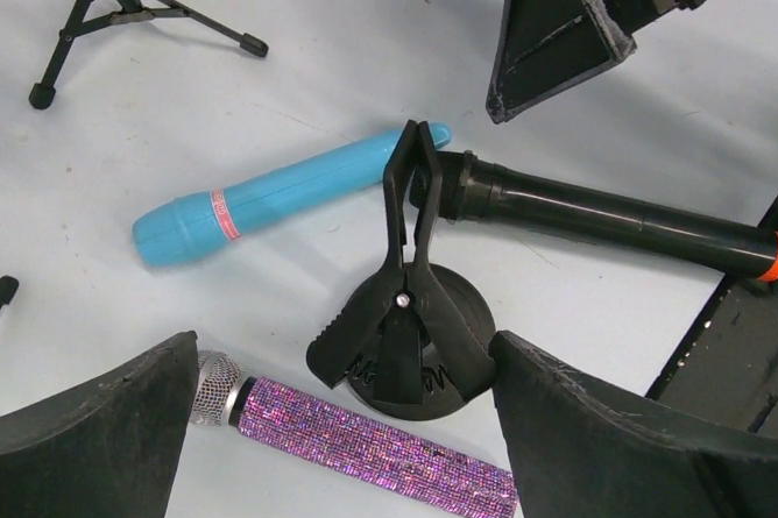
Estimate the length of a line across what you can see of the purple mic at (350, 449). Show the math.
Physical span ≈ 3.8 cm
Endpoints: (342, 472), (362, 415)
Apparent span = √((362 − 342)² + (472 − 415)²) = 60 px
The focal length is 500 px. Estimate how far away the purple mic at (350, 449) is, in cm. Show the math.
Depth = focal length × physical span / apparent span = 500 × 3.8 / 60 = 31.7 cm
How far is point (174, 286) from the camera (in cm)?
38.3
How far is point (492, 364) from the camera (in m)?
0.136
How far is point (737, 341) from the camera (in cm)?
33.4
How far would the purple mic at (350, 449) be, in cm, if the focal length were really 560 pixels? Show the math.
Depth = focal length × physical span / apparent span = 560 × 3.8 / 60 = 35.5 cm
